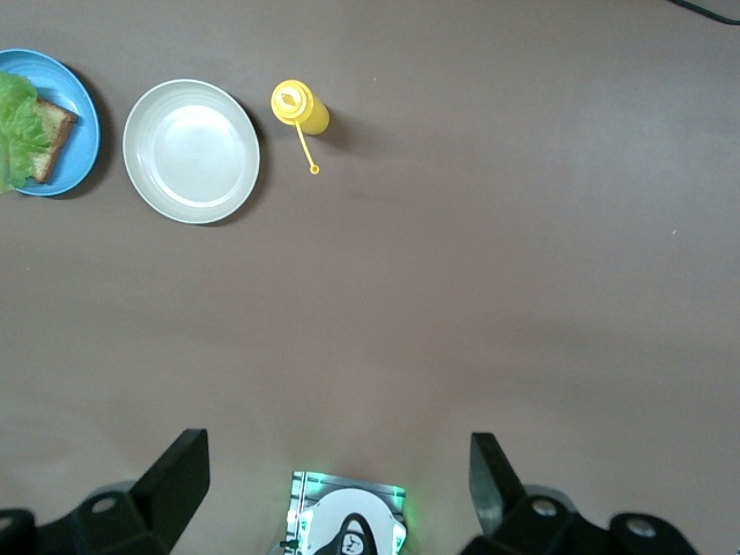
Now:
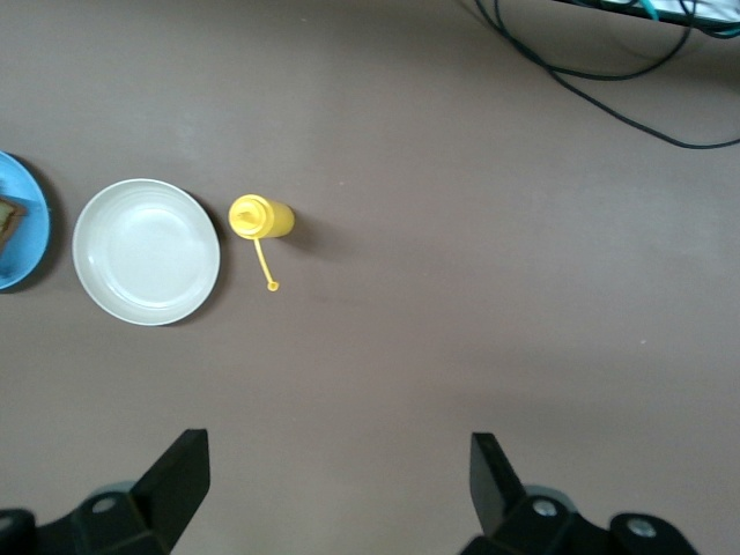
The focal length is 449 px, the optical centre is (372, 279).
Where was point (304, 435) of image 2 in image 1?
[344, 327]
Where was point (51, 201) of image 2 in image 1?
[99, 108]
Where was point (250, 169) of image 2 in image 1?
[285, 68]
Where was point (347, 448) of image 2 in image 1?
[384, 339]
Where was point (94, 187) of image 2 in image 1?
[137, 93]
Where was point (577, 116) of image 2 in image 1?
out of view
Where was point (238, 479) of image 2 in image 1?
[284, 368]
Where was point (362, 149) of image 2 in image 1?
[394, 43]
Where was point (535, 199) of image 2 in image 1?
[569, 88]
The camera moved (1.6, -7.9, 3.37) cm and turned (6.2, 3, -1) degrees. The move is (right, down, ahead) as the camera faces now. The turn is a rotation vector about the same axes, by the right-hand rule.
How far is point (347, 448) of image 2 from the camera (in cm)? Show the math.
Match in image 1: (384, 339)
Lens distortion: small
Corrected for the turn = (384, 339) rotated by (-6.2, -3, 1) degrees = (359, 389)
Disparity in y = 389 − 448 = -59 px
Pixels from centre = 389 − 279 = 110 px
Depth = (focal length × move down − pixels from centre × move ahead) / disparity = (449 × (-7.9) − 110 × 3.37) / (-59) = (-3547.1 − 370.7) / (-59) = -3917.8 / (-59) = 66.4 cm
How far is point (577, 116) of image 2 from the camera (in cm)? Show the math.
Match in image 1: out of view, so can't triangulate
Depth by eye ≈ 59.9 cm
